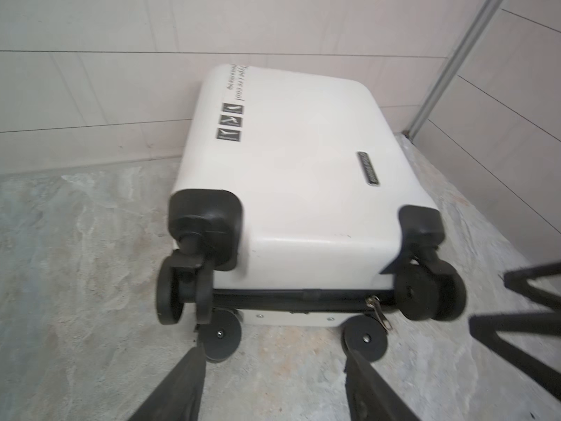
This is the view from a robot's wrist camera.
If the hand keeps moving straight where it points, how far until the fingertips are level with the black spinner wheel at x=219, y=337?
15.4 centimetres
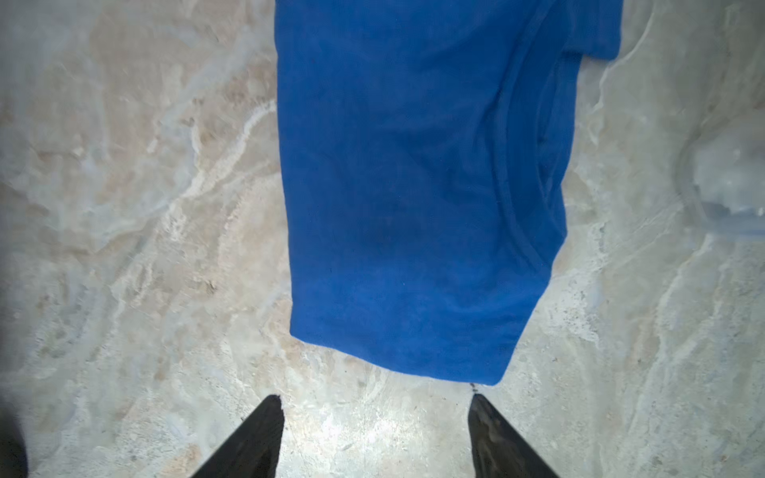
If the hand keeps moving straight where it points, how far until the fingertips are level with the folded blue garment at x=413, y=186?
10.5 centimetres
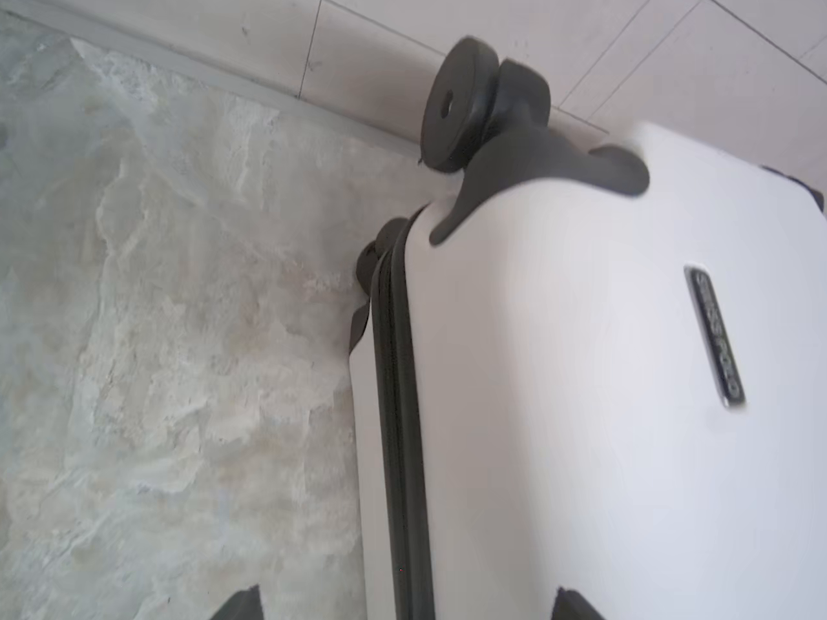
If the hand keeps moving straight where it points, how far until the fingertips are level with the shell at x=645, y=454?
5.6 centimetres
